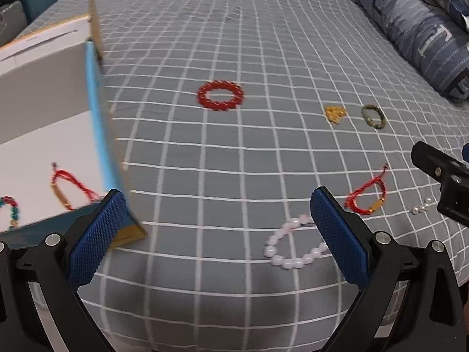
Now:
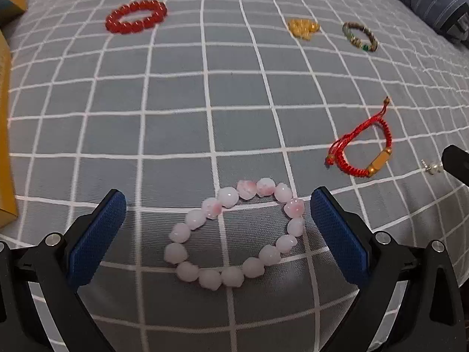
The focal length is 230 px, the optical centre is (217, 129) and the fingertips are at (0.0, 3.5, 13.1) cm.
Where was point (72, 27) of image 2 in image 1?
[167, 93]
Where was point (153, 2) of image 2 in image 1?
[231, 84]
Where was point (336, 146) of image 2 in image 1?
[350, 196]
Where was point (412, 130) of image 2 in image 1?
[402, 185]
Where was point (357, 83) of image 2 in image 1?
[367, 155]
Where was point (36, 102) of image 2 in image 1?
[154, 155]
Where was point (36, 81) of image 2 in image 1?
[148, 137]
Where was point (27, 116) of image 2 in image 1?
[147, 164]
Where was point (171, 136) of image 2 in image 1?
[261, 189]
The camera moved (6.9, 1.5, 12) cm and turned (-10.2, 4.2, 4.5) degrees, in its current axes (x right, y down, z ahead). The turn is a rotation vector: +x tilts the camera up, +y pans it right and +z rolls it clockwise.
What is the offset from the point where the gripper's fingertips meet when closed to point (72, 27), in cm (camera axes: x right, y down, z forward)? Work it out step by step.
In image 1: (167, 93)
Lens distortion: too large to triangulate
Estimated depth ≈ 22.8 cm
Right of the camera ≈ -18.5 cm
Down from the camera ≈ -12.9 cm
Offset = (right, down, depth) − fingertips = (-18.5, -12.9, 22.8) − (0.0, 3.5, 13.1) = (-18.5, -16.4, 9.7) cm
Between the fingers? no
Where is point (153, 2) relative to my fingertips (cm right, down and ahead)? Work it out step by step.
In image 1: (231, 84)
Lens distortion: too large to triangulate
Estimated depth ≈ 24.9 cm
Right of the camera ≈ -8.1 cm
Down from the camera ≈ -15.9 cm
Offset = (right, down, depth) − fingertips = (-8.1, -15.9, 24.9) − (0.0, 3.5, 13.1) = (-8.1, -19.4, 11.8) cm
Between the fingers? no
